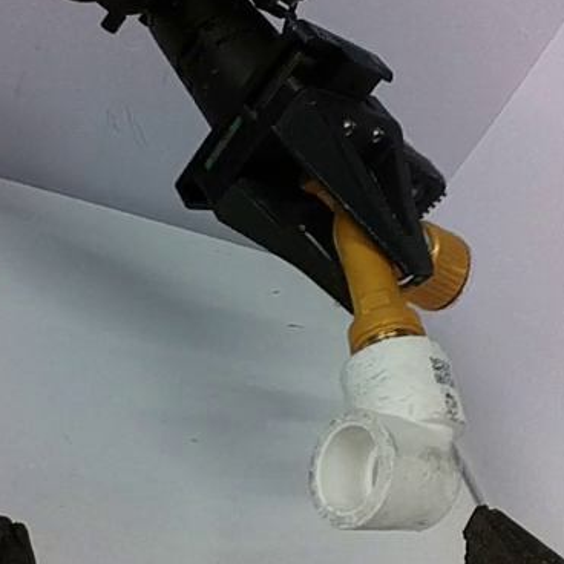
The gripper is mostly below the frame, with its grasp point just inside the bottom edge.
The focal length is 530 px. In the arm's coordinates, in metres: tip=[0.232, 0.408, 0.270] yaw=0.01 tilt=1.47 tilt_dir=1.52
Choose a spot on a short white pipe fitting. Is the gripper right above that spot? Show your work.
Short white pipe fitting: at (383, 465)
Where the gripper would land: below the image
Offset right in the image ≈ 0.047 m
Offset up in the image ≈ 0.042 m
Image right, in the arm's axes = (cos(yaw), sin(yaw)) = (cos(0.01), sin(0.01)) = (1.000, 0.010)
Image up, in the arm's axes = (-sin(yaw), cos(yaw)) = (-0.010, 1.000)
Move = offset right × image right + offset up × image up = 0.047 × (1.000, 0.010) + 0.042 × (-0.010, 1.000) = (0.047, 0.042) m
New position = tip + move = (0.232, 0.408) + (0.047, 0.042) = (0.279, 0.450) m
Distance to move = √(0.047² + 0.042²) = 0.063 m
Lined up (within 0.02 m)? 0.063 ≥ 0.02, so no
